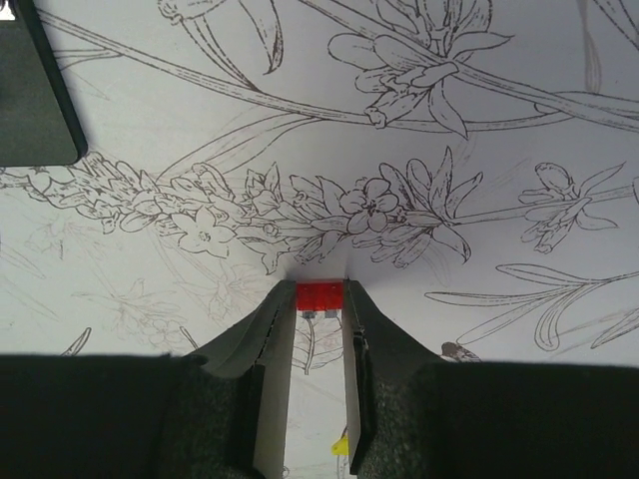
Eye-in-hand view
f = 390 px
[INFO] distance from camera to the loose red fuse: 0.153m
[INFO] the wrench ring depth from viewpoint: can't see any wrench ring
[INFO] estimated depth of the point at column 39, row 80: 0.097m
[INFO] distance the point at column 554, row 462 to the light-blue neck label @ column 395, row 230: light-blue neck label not found
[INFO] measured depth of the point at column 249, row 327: 0.094m
